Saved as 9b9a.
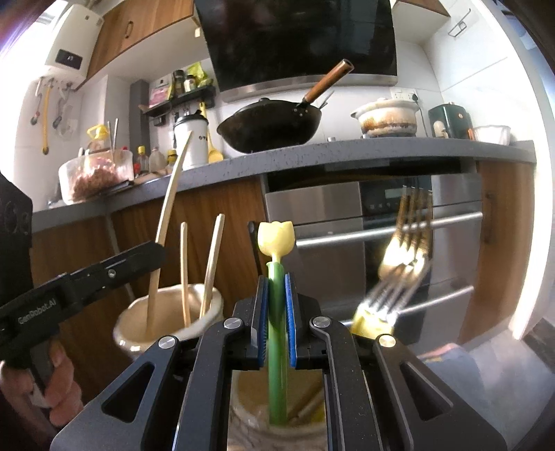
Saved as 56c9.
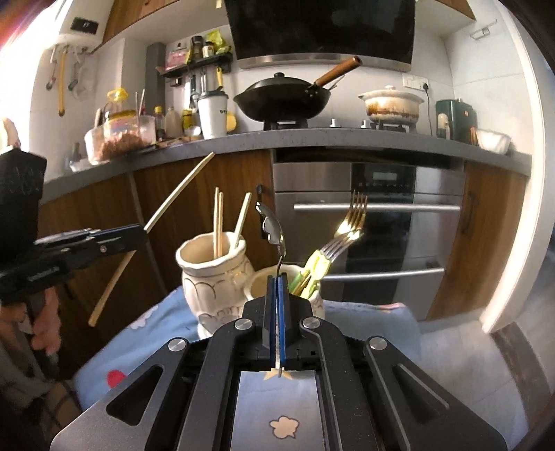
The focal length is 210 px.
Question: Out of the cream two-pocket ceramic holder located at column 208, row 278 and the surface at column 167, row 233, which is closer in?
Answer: The cream two-pocket ceramic holder located at column 208, row 278 is closer.

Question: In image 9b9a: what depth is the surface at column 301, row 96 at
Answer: Looks like 897 mm.

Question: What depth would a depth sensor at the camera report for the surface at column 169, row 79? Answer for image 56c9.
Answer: Maybe 891 mm.

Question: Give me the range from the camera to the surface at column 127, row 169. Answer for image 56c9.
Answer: The camera is 529 mm from the surface at column 127, row 169.

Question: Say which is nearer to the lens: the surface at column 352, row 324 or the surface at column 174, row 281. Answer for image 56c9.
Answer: The surface at column 352, row 324 sits closer.

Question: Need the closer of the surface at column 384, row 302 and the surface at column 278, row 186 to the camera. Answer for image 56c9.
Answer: The surface at column 278, row 186 is the nearer one.

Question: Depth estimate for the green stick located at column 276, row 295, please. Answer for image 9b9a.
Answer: Roughly 113 mm.

